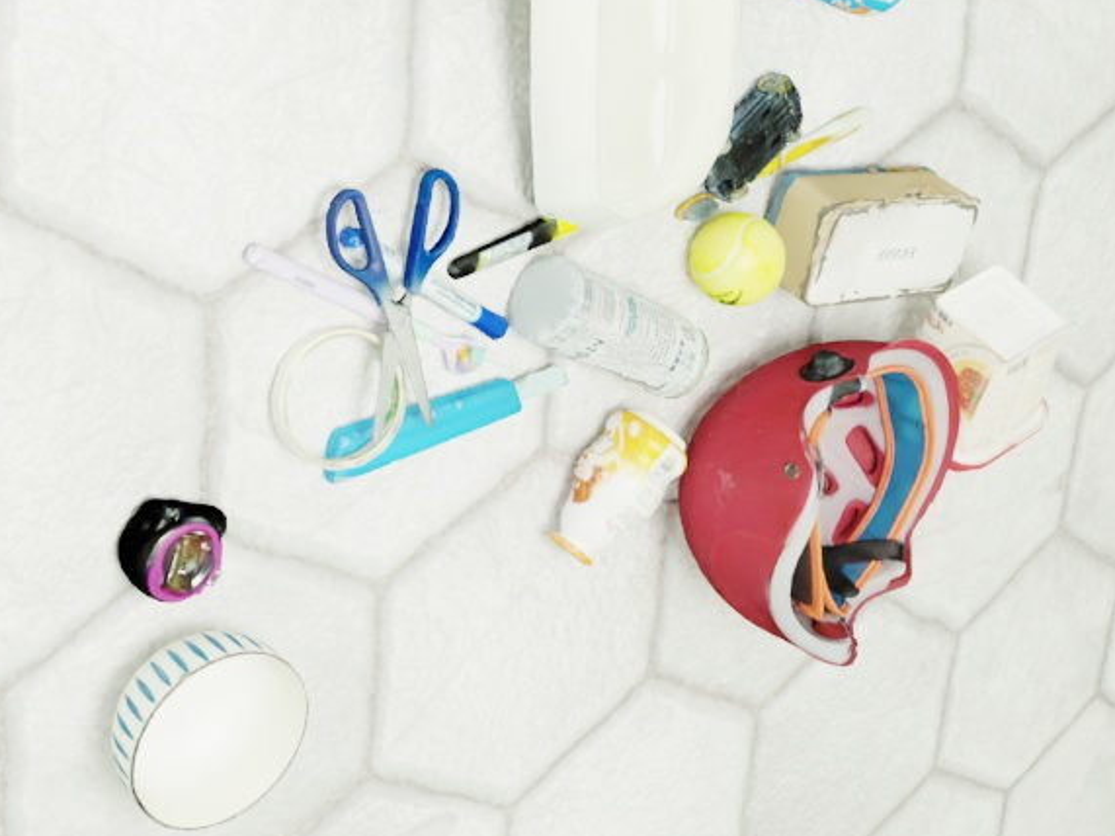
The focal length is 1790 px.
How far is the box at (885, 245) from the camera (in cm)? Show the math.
Edge pixels: (770, 220), (978, 210)
Physical span: about 15.2 cm
Span in the image = sqrt((978 - 770)^2 + (220 - 210)^2) = 208 px
Depth = focal length * physical span / span in the image = 1790 * 15.2 / 208 = 130.8 cm
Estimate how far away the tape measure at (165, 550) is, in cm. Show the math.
Edge pixels: (116, 550), (222, 550)
Physical span: about 6.1 cm
Span in the image = 222 - 116 = 106 px
Depth = focal length * physical span / span in the image = 1790 * 6.1 / 106 = 103.0 cm
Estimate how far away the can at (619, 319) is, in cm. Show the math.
Edge pixels: (515, 284), (703, 376)
Physical span: about 13.8 cm
Span in the image = sqrt((703 - 515)^2 + (376 - 284)^2) = 209 px
Depth = focal length * physical span / span in the image = 1790 * 13.8 / 209 = 118.2 cm
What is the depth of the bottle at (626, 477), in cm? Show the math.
Edge pixels: (660, 423), (566, 553)
Physical span: about 11.0 cm
Span in the image = sqrt((660 - 566)^2 + (553 - 423)^2) = 160 px
Depth = focal length * physical span / span in the image = 1790 * 11.0 / 160 = 123.1 cm
